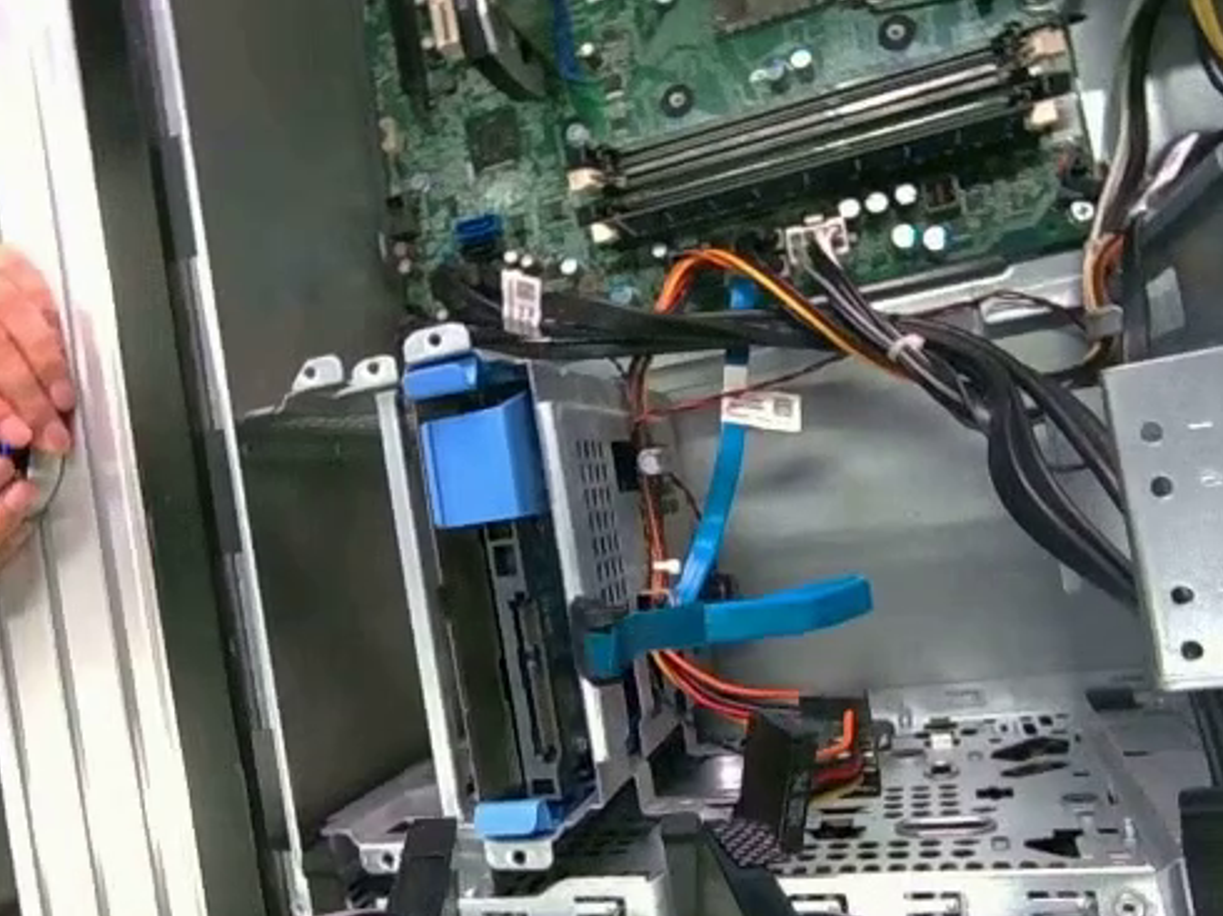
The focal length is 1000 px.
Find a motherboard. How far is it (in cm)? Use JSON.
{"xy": [637, 68], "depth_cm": 36.1}
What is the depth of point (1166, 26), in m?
0.301
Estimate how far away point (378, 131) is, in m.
0.397
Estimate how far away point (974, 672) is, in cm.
34.0
